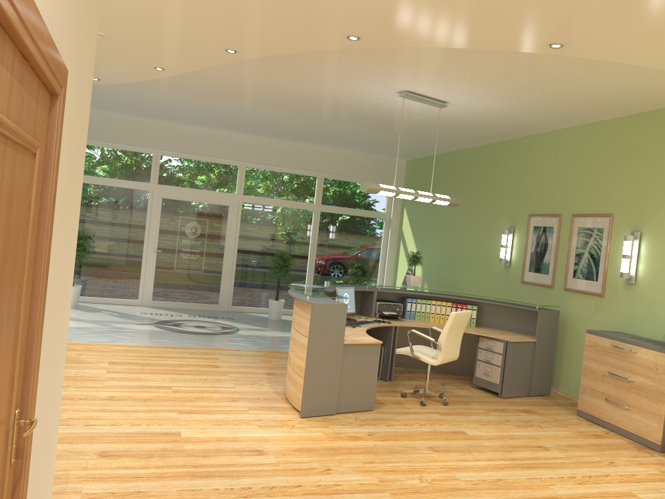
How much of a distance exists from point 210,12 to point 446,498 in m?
4.01

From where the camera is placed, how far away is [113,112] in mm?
10678

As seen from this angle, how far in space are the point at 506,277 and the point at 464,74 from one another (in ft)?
12.6

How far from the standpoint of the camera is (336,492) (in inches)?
157

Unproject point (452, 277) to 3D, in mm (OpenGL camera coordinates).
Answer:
(2117, -491, -10480)

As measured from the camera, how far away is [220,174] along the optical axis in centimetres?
1169

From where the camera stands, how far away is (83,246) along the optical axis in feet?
34.0

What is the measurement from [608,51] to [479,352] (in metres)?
3.99

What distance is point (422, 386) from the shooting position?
7.26 m

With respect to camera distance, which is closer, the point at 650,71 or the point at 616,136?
the point at 650,71

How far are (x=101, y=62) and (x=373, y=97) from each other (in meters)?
3.21

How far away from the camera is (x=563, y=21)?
13.4 feet

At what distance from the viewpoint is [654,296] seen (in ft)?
20.9

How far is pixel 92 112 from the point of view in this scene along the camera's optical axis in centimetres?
1079

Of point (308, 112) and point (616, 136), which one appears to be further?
point (308, 112)

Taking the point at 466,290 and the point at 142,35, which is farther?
the point at 466,290

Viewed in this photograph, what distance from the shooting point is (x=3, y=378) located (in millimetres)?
1442

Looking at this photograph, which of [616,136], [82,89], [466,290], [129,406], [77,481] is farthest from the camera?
[466,290]

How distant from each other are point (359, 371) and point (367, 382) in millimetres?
172

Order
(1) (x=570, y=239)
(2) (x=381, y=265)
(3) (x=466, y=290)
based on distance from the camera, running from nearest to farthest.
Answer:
(1) (x=570, y=239), (3) (x=466, y=290), (2) (x=381, y=265)

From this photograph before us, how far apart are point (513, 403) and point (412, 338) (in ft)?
5.71

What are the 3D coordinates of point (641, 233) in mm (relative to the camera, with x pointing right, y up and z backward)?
(3467, 176, -6622)

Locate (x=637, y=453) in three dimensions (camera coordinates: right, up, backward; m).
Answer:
(2.83, -1.90, -5.50)
